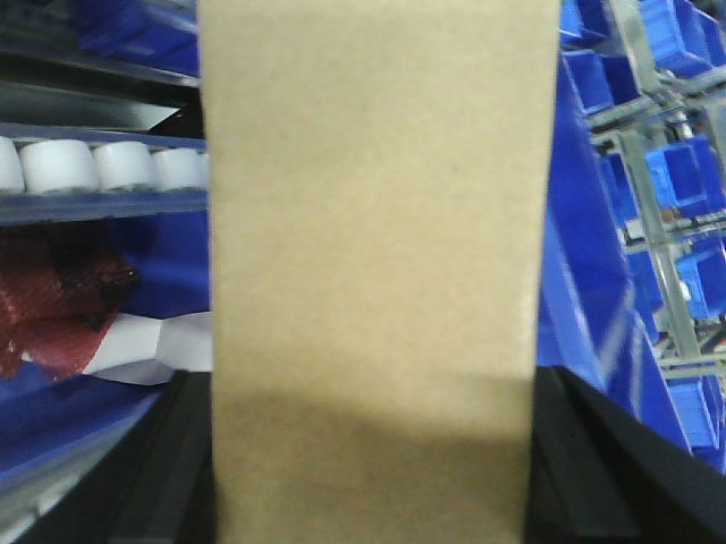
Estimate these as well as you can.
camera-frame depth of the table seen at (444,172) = No table in view
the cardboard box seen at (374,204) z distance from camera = 7.6 cm
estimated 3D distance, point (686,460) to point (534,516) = 2.5 cm
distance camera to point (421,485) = 8.5 cm
